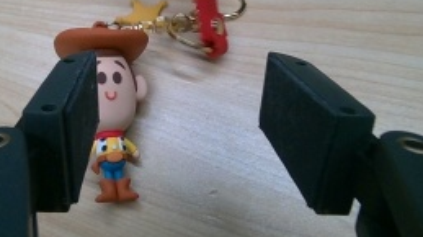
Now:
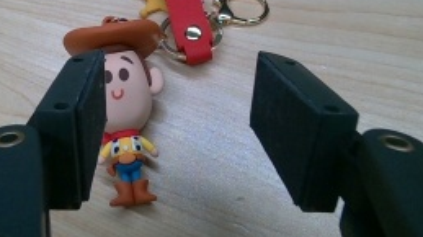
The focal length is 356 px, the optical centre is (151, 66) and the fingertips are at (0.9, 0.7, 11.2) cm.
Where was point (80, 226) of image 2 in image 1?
[62, 225]
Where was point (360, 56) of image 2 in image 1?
[326, 51]
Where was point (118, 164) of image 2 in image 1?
[105, 162]
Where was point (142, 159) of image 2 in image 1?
[128, 158]
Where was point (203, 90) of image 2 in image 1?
[178, 91]
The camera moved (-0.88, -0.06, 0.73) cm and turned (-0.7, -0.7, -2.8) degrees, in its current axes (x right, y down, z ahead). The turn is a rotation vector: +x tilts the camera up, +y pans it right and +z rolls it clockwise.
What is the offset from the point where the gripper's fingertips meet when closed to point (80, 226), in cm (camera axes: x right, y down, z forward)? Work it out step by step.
In image 1: (62, 225)
Lens distortion: small
Corrected for the turn = (62, 225) rotated by (0.7, 0.7, 2.8) degrees = (60, 215)
Parallax in x = 60 - 80 = -20 px
Pixels from centre = 60 - 151 = -91 px
Depth = (focal length × move right - pixels from centre × move ahead) / parallax = (356 × (-0.88) - (-91) × 0.73) / (-20) = (-313.28 - (-66.43)) / (-20) = -246.85 / (-20) = 12.3 cm
Right of the camera = (x - centre x) × depth / focal length = (80 - 151) × 12.3 / 356 = -2.5 cm
Down from the camera = (y - centre y) × depth / focal length = (226 - 66) × 12.3 / 356 = 5.5 cm
Offset = (right, down, depth) - fingertips = (-2.5, 5.5, 12.3) - (0.9, 0.7, 11.2) = (-3.4, 4.8, 1.1) cm
If I closed now, would that point be between the fingertips? no
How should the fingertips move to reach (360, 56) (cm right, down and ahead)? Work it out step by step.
In image 1: (326, 51)
Lens distortion: small
Corrected for the turn = (326, 51) rotated by (0.7, 0.7, 2.8) degrees = (332, 55)
Parallax in x = 332 - 360 = -28 px
Pixels from centre = 332 - 151 = 181 px
Depth = (focal length × move right - pixels from centre × move ahead) / parallax = (356 × (-0.88) - 181 × 0.73) / (-28) = (-313.28 - 132.13) / (-28) = -445.41 / (-28) = 15.9 cm
Right of the camera = (x - centre x) × depth / focal length = (360 - 151) × 15.9 / 356 = 9.3 cm
Down from the camera = (y - centre y) × depth / focal length = (56 - 66) × 15.9 / 356 = -0.4 cm
Offset = (right, down, depth) - fingertips = (9.3, -0.4, 15.9) - (0.9, 0.7, 11.2) = (8.4, -1.1, 4.7) cm
If I closed now, would that point be between the fingertips? no
